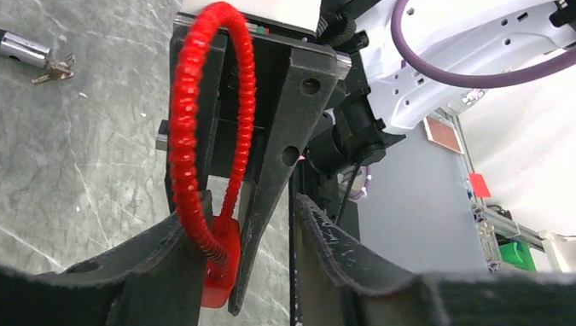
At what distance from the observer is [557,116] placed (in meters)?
1.40

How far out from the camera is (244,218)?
0.17 m

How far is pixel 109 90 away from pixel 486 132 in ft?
4.88

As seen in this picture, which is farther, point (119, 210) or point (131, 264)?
point (119, 210)

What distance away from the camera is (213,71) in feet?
0.47

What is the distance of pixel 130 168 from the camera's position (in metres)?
0.39

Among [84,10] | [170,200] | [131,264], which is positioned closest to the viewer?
[131,264]

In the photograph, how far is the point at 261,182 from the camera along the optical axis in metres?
0.17

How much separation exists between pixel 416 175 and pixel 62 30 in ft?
2.12

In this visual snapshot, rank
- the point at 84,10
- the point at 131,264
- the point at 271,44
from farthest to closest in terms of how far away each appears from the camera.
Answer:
the point at 84,10, the point at 271,44, the point at 131,264

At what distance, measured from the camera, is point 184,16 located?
152mm

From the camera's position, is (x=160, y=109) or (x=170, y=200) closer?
(x=170, y=200)

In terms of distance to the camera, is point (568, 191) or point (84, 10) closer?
point (84, 10)

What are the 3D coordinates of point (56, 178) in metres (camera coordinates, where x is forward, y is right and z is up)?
(0.336, -0.220, -0.015)

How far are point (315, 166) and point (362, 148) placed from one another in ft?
0.31

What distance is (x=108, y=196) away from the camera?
36.0cm

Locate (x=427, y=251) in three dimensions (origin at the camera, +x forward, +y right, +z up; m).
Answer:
(0.663, 0.243, -0.155)

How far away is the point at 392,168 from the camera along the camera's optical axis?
70.7 centimetres

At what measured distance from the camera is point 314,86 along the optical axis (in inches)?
6.08

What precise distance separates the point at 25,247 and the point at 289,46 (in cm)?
29.4

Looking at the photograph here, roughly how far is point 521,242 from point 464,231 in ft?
0.84

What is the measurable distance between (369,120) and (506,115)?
1.20 m

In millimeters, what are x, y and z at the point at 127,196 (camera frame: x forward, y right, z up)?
(372, -166, -35)
